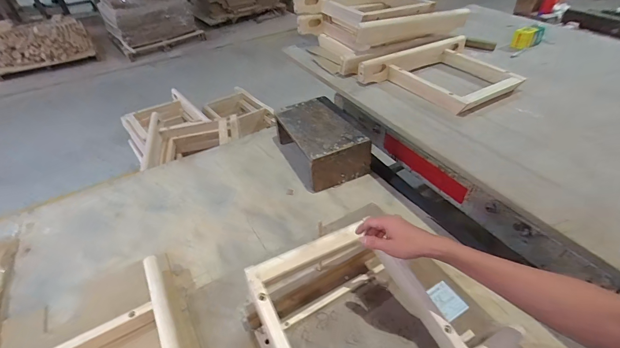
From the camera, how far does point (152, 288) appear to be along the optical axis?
2.162ft

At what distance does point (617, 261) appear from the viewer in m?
0.519

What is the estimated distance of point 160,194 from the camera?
1008 millimetres

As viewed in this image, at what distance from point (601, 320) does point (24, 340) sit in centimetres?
103.1

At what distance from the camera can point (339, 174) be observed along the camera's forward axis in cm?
99.3

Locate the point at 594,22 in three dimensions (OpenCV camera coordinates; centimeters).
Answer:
(173.4, -92.5, 188.8)

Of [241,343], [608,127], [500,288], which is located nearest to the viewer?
[500,288]

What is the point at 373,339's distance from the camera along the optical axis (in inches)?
25.74

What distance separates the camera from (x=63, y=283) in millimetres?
776

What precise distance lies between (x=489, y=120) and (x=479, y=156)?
0.207 m

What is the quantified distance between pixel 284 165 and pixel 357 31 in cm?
49.6

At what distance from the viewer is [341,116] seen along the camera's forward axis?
3.515 feet

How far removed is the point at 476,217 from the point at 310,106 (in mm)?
645

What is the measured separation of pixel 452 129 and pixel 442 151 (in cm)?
13.2

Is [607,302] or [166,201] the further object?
[166,201]

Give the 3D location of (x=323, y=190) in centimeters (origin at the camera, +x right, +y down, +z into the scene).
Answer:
(4.4, 5.1, 99.0)

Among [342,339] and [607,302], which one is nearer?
[607,302]

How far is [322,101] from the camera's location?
112.5 centimetres

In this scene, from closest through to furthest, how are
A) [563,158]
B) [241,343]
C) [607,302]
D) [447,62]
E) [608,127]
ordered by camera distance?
[607,302] < [241,343] < [563,158] < [608,127] < [447,62]

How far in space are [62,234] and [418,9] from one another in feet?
4.293

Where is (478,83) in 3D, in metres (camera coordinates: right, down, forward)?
(0.566, -0.306, 1.040)

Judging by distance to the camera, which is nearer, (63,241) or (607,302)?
(607,302)

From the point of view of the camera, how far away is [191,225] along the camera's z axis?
0.905m
